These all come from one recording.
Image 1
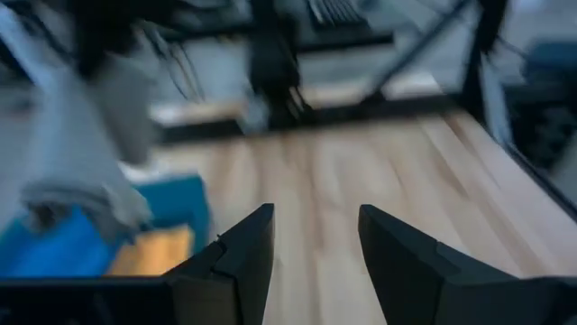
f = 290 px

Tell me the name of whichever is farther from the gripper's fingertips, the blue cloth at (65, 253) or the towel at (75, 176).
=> the blue cloth
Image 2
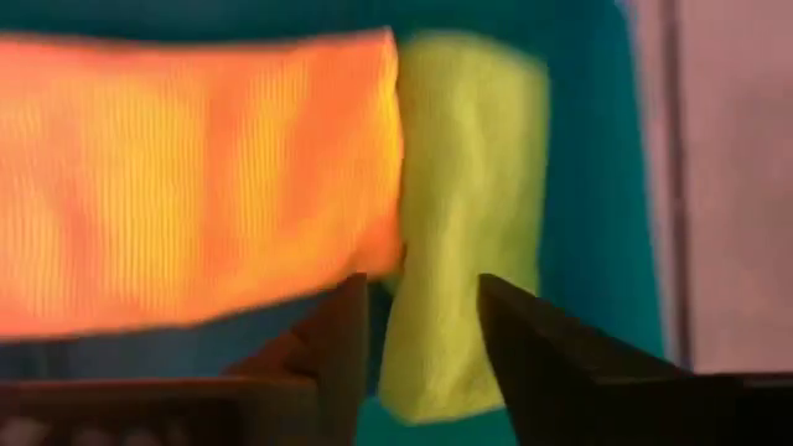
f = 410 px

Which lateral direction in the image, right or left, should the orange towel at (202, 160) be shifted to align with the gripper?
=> right
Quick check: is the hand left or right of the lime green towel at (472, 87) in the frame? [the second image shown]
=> left
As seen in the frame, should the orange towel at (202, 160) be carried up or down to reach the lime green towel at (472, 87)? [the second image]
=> up
